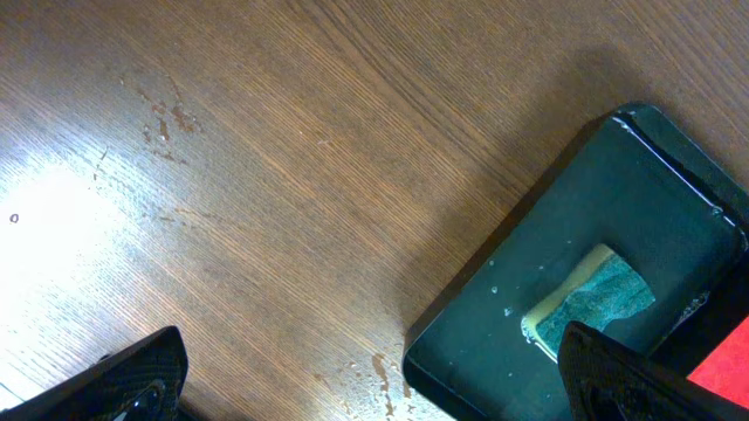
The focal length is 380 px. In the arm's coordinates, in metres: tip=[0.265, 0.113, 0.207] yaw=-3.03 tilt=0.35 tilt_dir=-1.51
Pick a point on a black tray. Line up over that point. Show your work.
Black tray: at (633, 193)
Going straight down, the gripper lands at: (368, 223)
Offset right in the image ≈ 0.218 m
Offset up in the image ≈ 0.028 m
Image right, in the arm's axes = (cos(yaw), sin(yaw)) = (cos(-3.03), sin(-3.03)) = (-0.994, -0.111)
Image up, in the arm's axes = (-sin(yaw), cos(yaw)) = (0.111, -0.994)
Move = offset right × image right + offset up × image up = 0.218 × (-0.994, -0.111) + 0.028 × (0.111, -0.994) = (-0.214, -0.052) m
New position = tip + move = (0.265, 0.113) + (-0.214, -0.052) = (0.051, 0.061) m
Distance to move = √((-0.214)² + (-0.052)²) = 0.220 m
Already lined up (within 0.02 m)? 0.220 ≥ 0.02, so no
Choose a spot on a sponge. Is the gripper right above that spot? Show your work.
Sponge: at (604, 292)
Going straight down, the gripper lands at: (368, 223)
Offset right in the image ≈ 0.187 m
Offset up in the image ≈ -0.050 m
Image right, in the arm's axes = (cos(yaw), sin(yaw)) = (cos(-3.03), sin(-3.03)) = (-0.994, -0.111)
Image up, in the arm's axes = (-sin(yaw), cos(yaw)) = (0.111, -0.994)
Move = offset right × image right + offset up × image up = 0.187 × (-0.994, -0.111) + (-0.050) × (0.111, -0.994) = (-0.191, 0.029) m
New position = tip + move = (0.265, 0.113) + (-0.191, 0.029) = (0.074, 0.142) m
Distance to move = √((-0.191)² + 0.029²) = 0.193 m
Lined up (within 0.02 m)? 0.193 ≥ 0.02, so no
